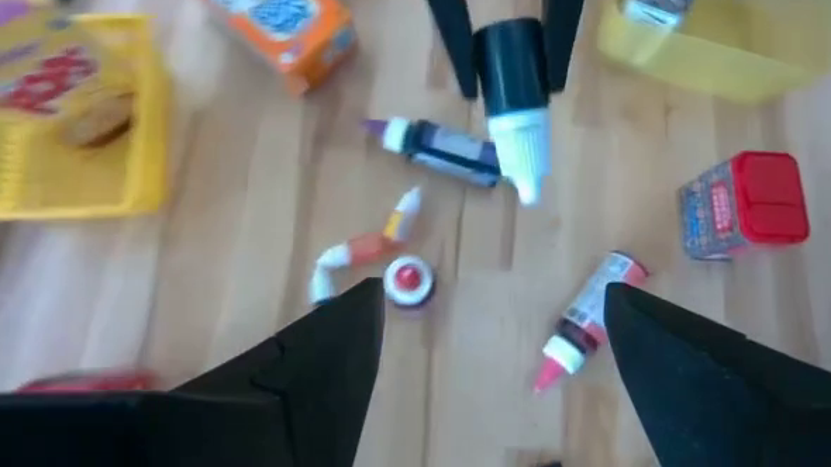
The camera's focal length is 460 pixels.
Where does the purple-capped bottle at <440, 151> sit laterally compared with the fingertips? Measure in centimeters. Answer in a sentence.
The horizontal offset in the image from the tool tip to the purple-capped bottle at <440, 151> is 2.2 centimeters to the left.
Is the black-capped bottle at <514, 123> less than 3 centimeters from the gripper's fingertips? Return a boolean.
false
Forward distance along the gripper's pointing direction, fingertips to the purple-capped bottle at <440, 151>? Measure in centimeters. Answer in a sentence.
In the gripper's forward direction, the gap from the tips to the purple-capped bottle at <440, 151> measures 25.2 centimeters.
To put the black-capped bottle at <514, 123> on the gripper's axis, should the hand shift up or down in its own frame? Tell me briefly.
Go up.
